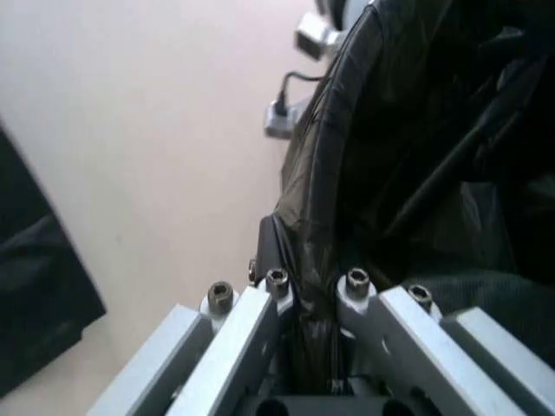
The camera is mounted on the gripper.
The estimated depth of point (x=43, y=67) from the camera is 43.1 cm.
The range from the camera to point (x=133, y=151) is 54.0 cm.
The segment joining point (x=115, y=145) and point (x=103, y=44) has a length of 14.7 cm.
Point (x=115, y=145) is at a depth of 51.1 cm.
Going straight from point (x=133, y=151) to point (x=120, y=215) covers 10.0 cm.
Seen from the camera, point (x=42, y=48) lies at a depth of 43.3 cm.
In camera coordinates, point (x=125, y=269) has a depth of 49.1 cm.
